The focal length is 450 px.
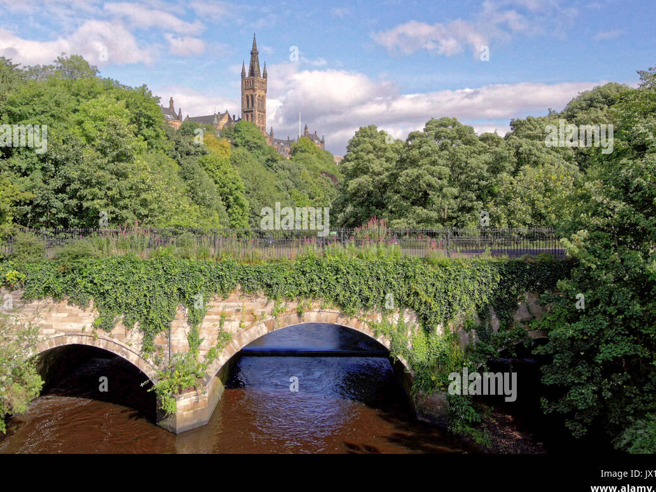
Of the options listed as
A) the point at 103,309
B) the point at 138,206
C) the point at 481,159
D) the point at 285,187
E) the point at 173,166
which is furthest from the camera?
the point at 285,187

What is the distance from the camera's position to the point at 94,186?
1792cm

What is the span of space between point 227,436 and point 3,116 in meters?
18.2

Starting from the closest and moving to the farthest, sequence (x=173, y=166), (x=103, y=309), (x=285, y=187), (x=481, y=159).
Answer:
1. (x=103, y=309)
2. (x=481, y=159)
3. (x=173, y=166)
4. (x=285, y=187)

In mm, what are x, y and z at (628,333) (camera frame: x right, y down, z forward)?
(6541, 1912, 10396)

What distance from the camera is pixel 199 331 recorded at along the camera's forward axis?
13.2m

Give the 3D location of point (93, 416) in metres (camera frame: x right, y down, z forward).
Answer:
(-7.62, 5.54, 14.16)

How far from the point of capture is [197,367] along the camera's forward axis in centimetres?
1306

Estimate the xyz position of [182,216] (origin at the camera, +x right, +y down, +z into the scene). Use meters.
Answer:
(-8.51, -1.72, 25.88)

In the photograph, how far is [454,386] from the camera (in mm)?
13464

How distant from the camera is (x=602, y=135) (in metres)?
16.7

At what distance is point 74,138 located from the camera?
19985mm

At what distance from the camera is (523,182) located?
72.8ft

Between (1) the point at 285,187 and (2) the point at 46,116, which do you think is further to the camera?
(1) the point at 285,187

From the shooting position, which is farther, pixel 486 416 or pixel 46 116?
pixel 46 116

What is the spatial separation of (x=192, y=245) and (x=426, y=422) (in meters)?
9.00

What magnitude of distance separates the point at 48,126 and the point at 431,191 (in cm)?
1921

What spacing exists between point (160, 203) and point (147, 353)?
419 inches

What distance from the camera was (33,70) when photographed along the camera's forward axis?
3686 centimetres

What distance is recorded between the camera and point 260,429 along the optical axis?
13.9 m

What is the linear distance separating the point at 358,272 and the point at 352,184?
48.3 ft

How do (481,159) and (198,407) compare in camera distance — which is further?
(481,159)

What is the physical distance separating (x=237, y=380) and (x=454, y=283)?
963cm
